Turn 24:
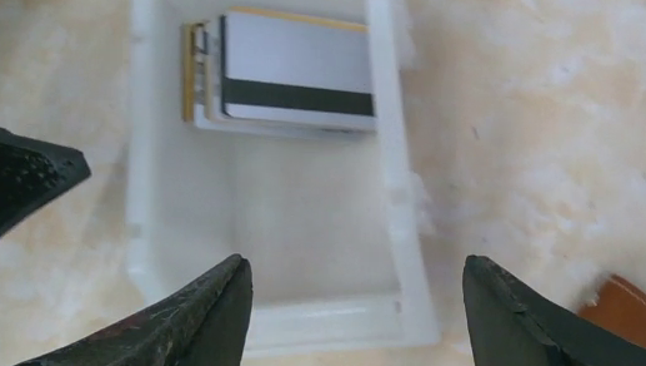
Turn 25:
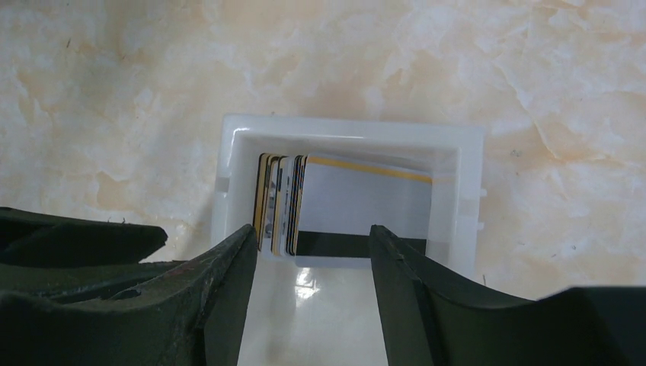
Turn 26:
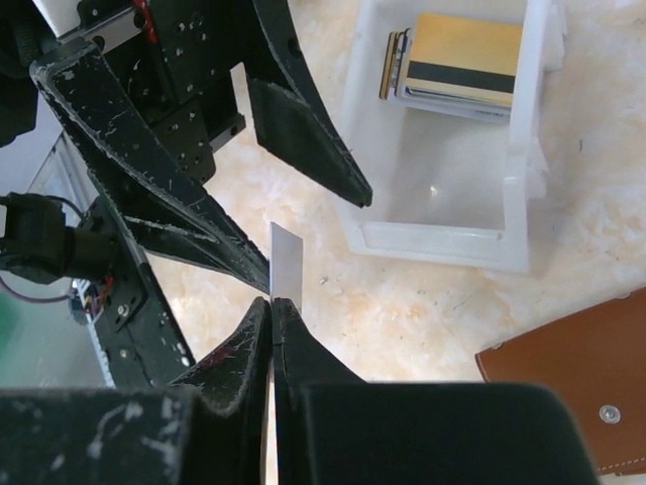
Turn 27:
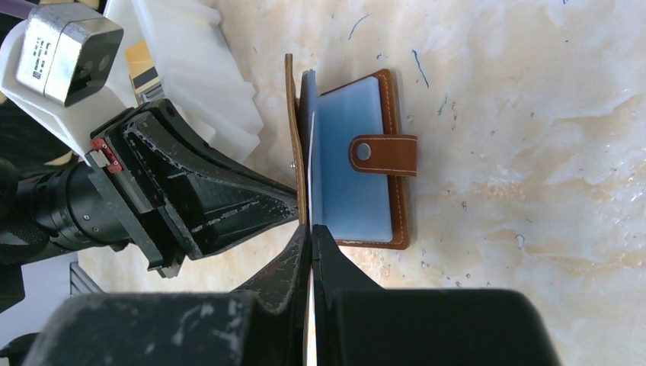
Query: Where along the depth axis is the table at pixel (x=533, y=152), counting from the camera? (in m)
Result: 0.151 metres
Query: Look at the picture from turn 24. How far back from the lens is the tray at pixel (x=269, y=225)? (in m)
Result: 0.299 metres
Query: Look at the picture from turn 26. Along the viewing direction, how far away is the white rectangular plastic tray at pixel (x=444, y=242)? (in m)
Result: 0.283 metres
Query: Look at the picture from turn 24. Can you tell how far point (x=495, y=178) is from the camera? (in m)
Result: 0.268 metres
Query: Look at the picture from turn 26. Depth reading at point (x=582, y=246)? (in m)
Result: 0.280 metres
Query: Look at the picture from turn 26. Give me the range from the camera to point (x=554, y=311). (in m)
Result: 0.281 metres
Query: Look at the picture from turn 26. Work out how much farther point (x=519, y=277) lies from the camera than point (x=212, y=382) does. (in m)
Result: 0.218 metres
